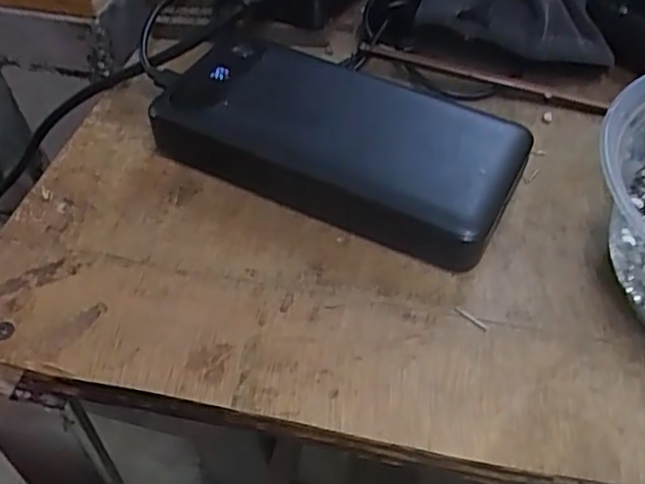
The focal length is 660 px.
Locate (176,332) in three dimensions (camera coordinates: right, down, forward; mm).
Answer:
(-53, 33, 239)

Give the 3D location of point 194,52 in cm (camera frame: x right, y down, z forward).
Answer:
(-6.3, -9.4, 32.4)

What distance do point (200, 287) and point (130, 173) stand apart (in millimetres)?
77

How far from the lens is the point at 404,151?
0.869ft

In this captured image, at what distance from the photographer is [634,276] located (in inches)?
9.23

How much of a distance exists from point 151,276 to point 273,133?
76mm

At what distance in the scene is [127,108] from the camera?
32.5cm

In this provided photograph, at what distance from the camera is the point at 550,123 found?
0.319m

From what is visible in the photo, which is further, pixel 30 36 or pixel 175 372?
pixel 30 36

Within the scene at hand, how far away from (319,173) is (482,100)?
0.357 ft

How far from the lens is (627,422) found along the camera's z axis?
0.217 metres

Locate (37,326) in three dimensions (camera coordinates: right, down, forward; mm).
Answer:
(-105, 31, 242)

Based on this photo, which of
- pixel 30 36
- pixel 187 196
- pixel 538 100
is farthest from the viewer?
pixel 30 36

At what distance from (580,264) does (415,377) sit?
0.283ft

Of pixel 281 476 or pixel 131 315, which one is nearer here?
pixel 131 315

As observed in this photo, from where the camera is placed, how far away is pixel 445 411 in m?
0.220

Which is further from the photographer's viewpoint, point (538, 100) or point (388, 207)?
point (538, 100)

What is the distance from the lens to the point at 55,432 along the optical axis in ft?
0.858

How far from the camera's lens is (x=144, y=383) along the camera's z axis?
22.5 cm

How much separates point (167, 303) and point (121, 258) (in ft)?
0.101

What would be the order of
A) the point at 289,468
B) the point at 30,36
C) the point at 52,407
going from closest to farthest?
the point at 52,407 < the point at 30,36 < the point at 289,468

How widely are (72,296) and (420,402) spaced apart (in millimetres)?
136

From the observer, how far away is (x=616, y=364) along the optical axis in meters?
0.232
